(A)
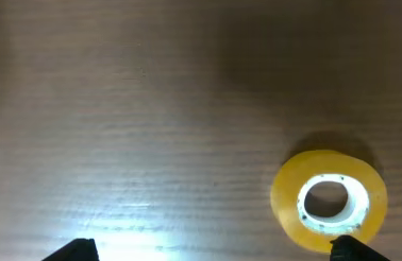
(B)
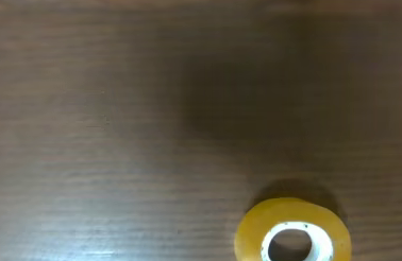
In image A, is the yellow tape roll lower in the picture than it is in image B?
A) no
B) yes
A
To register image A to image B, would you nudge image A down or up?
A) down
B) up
A
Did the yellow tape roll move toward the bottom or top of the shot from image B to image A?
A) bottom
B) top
B
